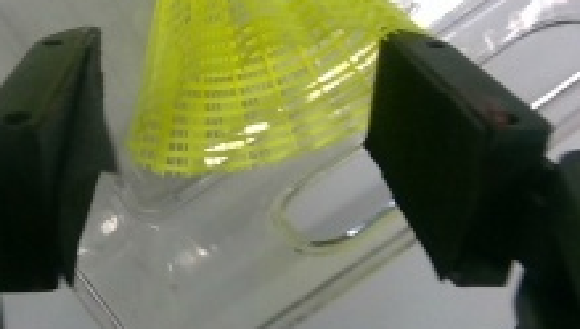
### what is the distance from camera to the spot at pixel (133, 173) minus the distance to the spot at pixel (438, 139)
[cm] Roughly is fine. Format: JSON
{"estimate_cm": 8}

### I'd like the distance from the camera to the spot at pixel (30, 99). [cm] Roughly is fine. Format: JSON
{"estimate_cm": 8}

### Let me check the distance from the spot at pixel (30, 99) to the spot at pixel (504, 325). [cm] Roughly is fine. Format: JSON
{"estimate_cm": 20}

